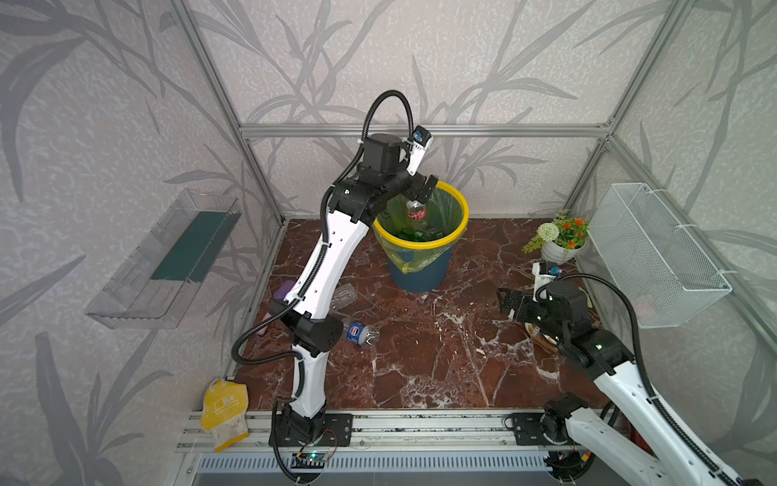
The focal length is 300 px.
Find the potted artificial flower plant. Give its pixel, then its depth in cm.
(558, 240), 99.9 cm
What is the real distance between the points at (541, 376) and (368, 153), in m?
0.76
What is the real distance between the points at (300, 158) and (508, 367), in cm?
97.0
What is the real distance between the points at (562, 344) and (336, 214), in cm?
47.4
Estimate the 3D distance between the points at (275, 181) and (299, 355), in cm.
78.7
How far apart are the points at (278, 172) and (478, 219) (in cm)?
80.1
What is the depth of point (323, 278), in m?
0.49
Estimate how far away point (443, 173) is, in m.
1.13
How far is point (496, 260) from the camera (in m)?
1.11
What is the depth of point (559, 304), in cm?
56.0
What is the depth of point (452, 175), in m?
1.14
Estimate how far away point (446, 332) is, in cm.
92.2
